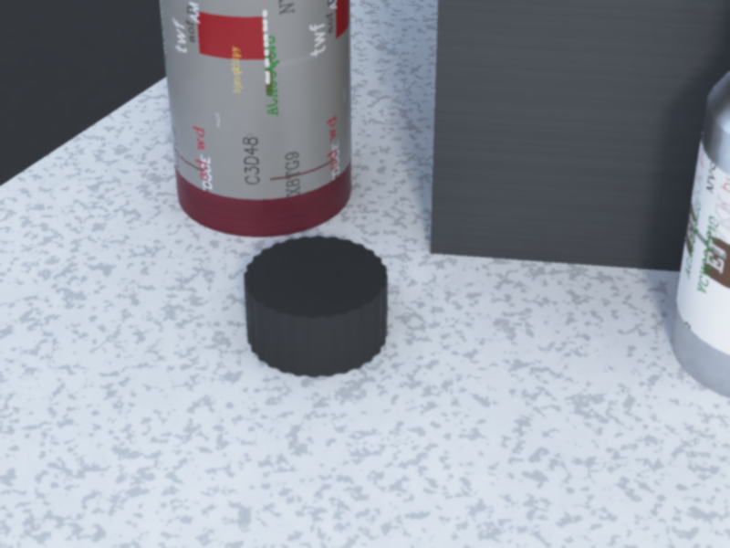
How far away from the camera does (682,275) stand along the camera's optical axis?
1.341ft

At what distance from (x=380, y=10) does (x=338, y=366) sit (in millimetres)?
255

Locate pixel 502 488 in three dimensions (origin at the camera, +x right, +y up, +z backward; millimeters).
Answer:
(36, -57, -373)

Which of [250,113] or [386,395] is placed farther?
[250,113]

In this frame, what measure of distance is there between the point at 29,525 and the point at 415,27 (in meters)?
0.32

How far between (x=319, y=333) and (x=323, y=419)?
25 millimetres

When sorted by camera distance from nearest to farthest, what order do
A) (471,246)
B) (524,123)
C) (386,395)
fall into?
1. (386,395)
2. (524,123)
3. (471,246)

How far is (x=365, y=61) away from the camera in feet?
1.91

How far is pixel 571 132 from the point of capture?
0.43 meters

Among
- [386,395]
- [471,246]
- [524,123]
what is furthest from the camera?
[471,246]

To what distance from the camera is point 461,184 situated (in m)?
0.45

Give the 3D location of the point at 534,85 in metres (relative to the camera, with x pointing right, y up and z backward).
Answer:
(0.051, 0.057, -0.425)

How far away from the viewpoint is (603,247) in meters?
0.45

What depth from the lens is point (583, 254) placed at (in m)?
0.46

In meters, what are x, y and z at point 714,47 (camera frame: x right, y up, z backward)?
(0.102, 0.066, -0.411)

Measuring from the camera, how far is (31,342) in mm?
425

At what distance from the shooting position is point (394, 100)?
0.55 m

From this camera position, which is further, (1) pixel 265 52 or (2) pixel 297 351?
(1) pixel 265 52

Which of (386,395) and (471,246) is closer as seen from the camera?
(386,395)

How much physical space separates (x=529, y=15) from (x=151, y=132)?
6.96 inches

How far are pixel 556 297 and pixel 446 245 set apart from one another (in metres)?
0.04

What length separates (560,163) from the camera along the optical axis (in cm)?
43.9

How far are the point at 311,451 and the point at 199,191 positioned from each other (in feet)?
0.40
